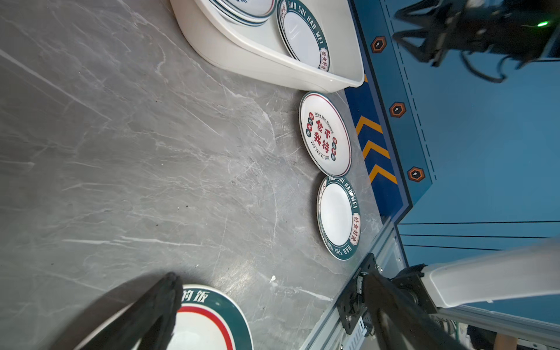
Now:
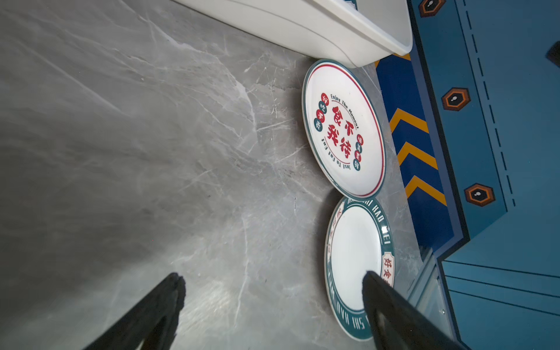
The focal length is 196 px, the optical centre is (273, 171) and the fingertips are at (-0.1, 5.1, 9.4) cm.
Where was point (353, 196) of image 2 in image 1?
[332, 175]
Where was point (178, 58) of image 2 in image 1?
[236, 102]
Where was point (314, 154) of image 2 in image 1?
[308, 150]
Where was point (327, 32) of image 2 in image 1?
[310, 80]
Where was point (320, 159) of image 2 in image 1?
[312, 154]
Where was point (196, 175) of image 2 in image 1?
[250, 164]
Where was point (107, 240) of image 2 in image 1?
[220, 194]
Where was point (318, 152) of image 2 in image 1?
[310, 149]
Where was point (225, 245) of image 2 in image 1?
[266, 200]
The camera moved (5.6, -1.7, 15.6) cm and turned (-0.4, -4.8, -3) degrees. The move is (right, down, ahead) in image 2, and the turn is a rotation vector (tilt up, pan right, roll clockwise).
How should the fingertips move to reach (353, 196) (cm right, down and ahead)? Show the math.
Match in image 1: (332, 175)
Lens distortion: small, but non-square pixels can throw off triangulation
Estimated depth ≈ 25.8 cm
Right of the camera ≈ 10.6 cm
Down from the camera ≈ 3.1 cm
From the fingertips = (right, down, depth) - fingertips = (10.6, 3.1, 25.8) - (-0.1, 5.1, 9.4) = (10.7, -2.0, 16.4) cm
Between the fingers? no
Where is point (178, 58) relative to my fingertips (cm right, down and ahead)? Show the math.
Match in image 1: (236, 102)
Lens distortion: small
With the camera's turn undone = (236, 102) rotated by (0.4, 4.8, 3) degrees = (256, 100)
Parallax in x = 256 - 178 = 78 px
Pixels from centre = 256 - 273 = -17 px
Depth = (focal length · move right - pixels from centre · move ahead) / parallax = (196 · 5.6 - (-17) · 15.6) / 78 = (1097.6 - (-265.2)) / 78 = 1362.8 / 78 = 17.5 cm
Right of the camera ≈ -8.3 cm
Down from the camera ≈ -9.5 cm
From the fingertips = (right, down, depth) - fingertips = (-8.3, -9.5, 17.5) - (-0.1, 5.1, 9.4) = (-8.2, -14.6, 8.1) cm
Between the fingers? no
